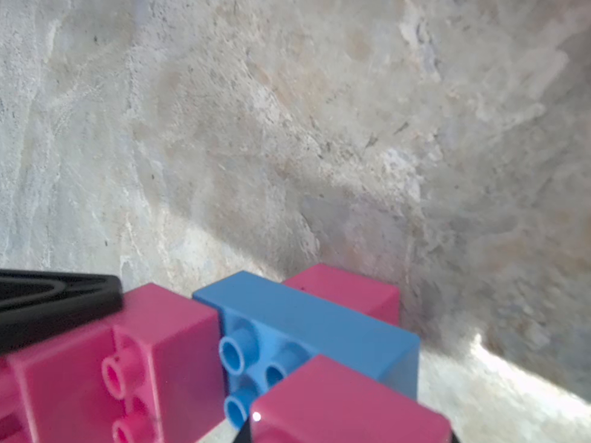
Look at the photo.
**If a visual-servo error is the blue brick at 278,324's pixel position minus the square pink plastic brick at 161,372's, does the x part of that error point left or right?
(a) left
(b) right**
b

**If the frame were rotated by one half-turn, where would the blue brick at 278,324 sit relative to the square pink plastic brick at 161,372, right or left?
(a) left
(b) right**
a

